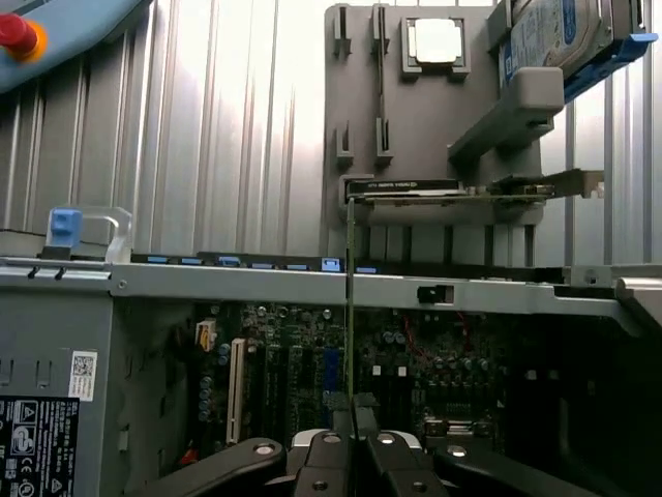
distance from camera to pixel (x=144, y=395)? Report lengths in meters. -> 0.265 meters
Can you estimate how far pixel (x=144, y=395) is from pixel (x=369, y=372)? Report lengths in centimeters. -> 18.5 centimeters
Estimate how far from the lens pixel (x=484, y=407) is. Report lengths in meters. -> 0.364 meters
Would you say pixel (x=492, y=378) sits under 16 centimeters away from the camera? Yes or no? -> no
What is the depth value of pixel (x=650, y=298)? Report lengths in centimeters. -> 22.5 centimeters
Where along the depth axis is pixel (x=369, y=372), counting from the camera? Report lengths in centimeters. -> 36.2 centimeters
